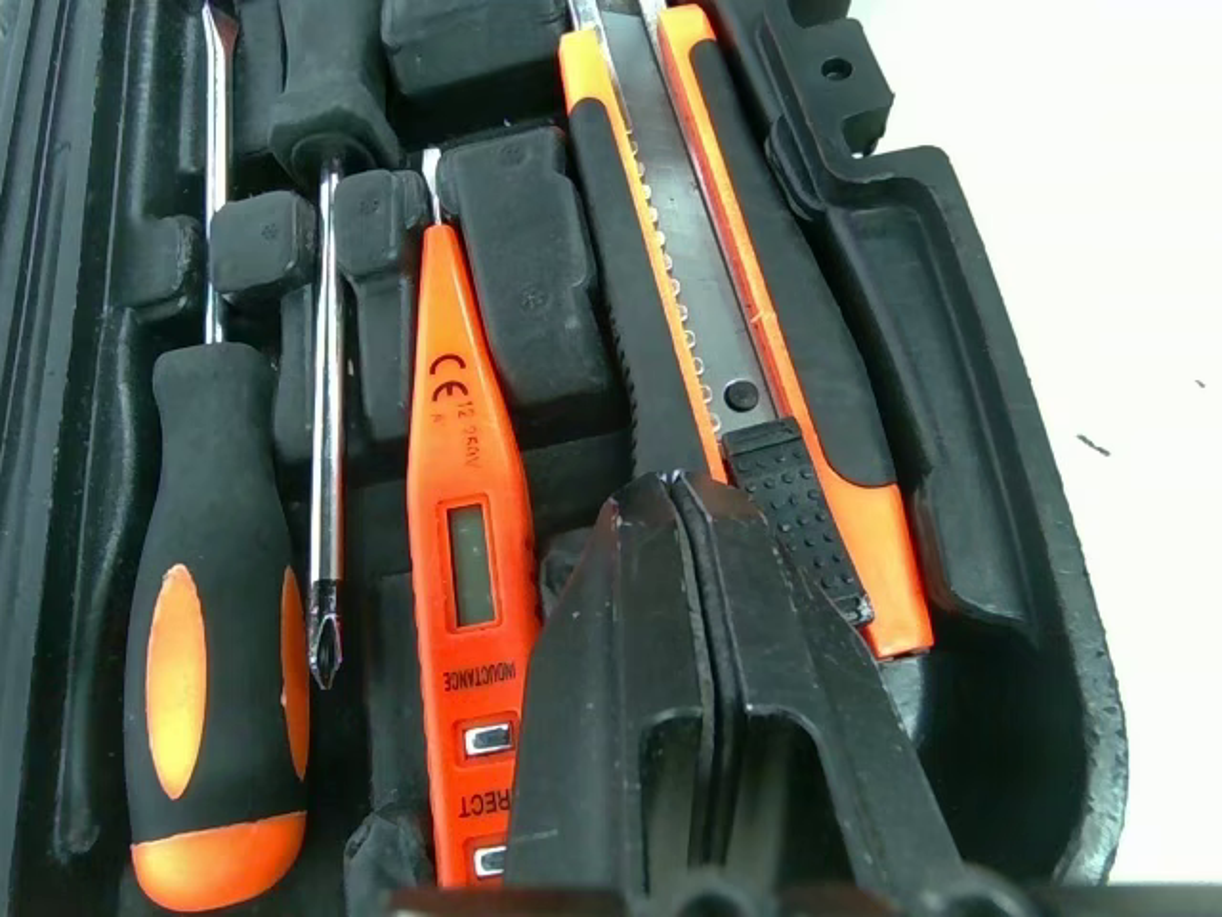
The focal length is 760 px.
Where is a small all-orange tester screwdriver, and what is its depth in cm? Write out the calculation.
Position in the image: (468, 501)
Edge pixels: (408, 520), (530, 512)
Size in pixels = √((530 - 408)² + (520 - 512)²) = 122 px
True size ≈ 1.7 cm
Depth = focal length × true size / size in pixels = 760 × 1.7 / 122 = 10.6 cm
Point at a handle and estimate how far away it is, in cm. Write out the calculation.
Position in the image: (218, 682)
Edge pixels: (130, 627), (302, 627)
Size in pixels = 302 - 130 = 172 px
True size ≈ 2.4 cm
Depth = focal length × true size / size in pixels = 760 × 2.4 / 172 = 10.6 cm
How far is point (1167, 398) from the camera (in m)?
0.122
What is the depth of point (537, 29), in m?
0.145
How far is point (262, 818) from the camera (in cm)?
10.1
